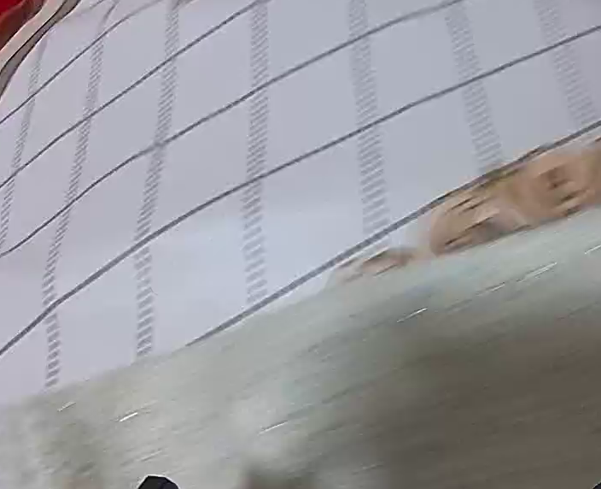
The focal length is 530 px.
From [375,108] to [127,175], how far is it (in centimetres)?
13.5

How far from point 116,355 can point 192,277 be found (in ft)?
0.173

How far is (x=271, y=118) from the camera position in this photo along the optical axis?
263 millimetres

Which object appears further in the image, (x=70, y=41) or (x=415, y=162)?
(x=70, y=41)

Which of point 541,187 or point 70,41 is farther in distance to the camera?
point 70,41

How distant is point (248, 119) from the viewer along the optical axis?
26.6 centimetres

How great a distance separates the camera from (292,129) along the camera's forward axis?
0.844 ft

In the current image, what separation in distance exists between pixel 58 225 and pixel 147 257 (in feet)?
0.226

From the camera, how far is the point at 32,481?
0.708 ft

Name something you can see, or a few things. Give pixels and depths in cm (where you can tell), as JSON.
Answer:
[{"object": "patterned bedspread", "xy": [290, 93], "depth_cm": 26.6}, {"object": "fluffy white garment", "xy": [547, 436]}]

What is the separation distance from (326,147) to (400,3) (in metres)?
0.108

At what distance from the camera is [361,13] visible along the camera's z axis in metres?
0.279

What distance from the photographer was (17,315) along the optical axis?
25.6 cm

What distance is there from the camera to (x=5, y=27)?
35.9cm

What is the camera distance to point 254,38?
11.30 inches

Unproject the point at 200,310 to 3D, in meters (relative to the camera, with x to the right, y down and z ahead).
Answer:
(-0.046, 0.029, 0.232)

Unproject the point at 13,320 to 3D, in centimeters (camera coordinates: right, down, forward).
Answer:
(-16.2, 3.5, 25.6)
